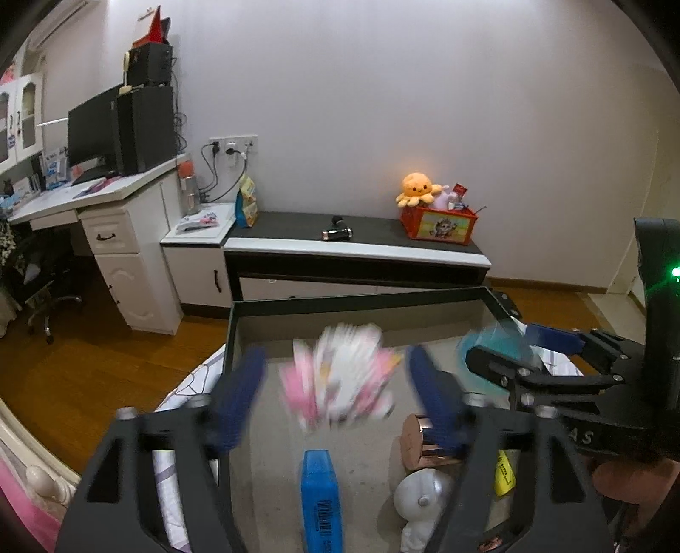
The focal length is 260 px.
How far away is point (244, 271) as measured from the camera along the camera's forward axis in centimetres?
105.3

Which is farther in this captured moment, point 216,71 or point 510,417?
point 216,71

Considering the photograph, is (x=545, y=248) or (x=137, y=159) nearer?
(x=137, y=159)

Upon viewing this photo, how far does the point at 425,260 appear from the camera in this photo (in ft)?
3.333

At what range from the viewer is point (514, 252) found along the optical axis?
1438 millimetres

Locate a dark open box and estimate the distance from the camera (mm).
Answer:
(238, 323), 226 mm

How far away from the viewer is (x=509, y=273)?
5.042 ft

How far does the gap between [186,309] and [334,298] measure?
1191mm

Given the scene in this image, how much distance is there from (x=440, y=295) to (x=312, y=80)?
1.106 m

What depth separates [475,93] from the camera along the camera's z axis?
0.892 m

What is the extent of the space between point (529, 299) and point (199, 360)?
2.085 meters

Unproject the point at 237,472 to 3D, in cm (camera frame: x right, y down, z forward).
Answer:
(-6.5, 13.2, 13.5)

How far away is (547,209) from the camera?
4.063ft

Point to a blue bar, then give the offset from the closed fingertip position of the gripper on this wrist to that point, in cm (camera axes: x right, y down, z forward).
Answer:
(321, 498), offset (-0.8, 11.0, -0.1)

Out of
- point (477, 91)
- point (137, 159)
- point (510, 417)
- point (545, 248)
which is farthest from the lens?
point (545, 248)

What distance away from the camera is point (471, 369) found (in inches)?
5.59

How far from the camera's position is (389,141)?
3.522 feet

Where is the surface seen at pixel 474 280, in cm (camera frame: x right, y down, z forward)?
(66.0, 0.0, 110.1)

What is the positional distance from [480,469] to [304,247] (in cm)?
98.5
